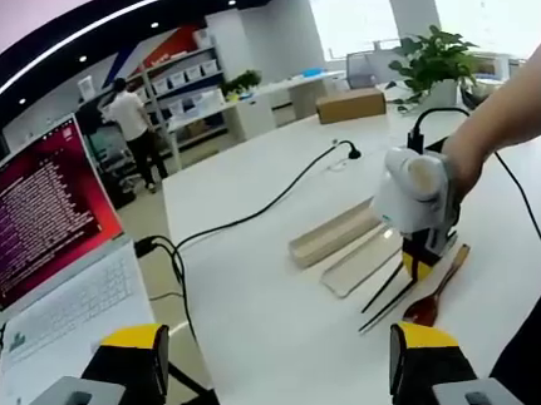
(1) From where the camera sits, does the surface at [285, 227] lie nearer than the surface at [224, 74]?
A: No B: Yes
Solution: B
(2) Can you measure the surface at [285, 227] to the surface at [146, 207]?
A: 11189 millimetres B: 1719 millimetres C: 5993 millimetres D: 3210 millimetres
Solution: D
(3) camera-to-surface at [294, 49] minus camera-to-surface at [222, 199]?
A: 1817 millimetres B: 3995 millimetres
Solution: B
(4) depth from camera for the surface at [146, 207]
A: 2065 millimetres B: 3262 millimetres
Solution: B
(5) Would the surface at [249, 398] be more than 600 millimetres from the camera in this shot?
A: No B: Yes
Solution: A
